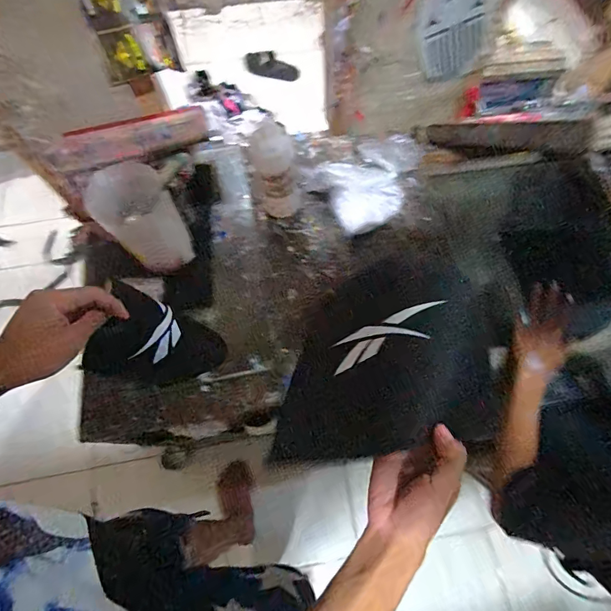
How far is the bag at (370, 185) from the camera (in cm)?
93.3
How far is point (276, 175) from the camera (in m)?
0.803
